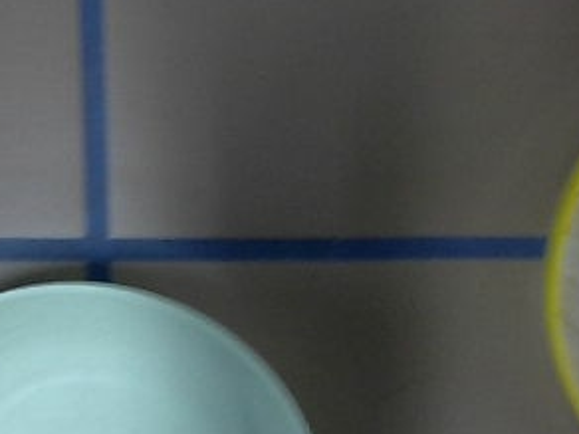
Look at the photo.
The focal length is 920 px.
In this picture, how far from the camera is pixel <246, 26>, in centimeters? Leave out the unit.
38.1
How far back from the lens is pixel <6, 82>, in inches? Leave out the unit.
14.9
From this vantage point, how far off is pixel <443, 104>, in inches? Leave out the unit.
15.3
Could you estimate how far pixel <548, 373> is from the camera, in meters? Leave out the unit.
0.406
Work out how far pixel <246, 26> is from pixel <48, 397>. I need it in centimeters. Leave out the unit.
17.9
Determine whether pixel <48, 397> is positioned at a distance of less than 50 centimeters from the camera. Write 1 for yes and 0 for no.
1
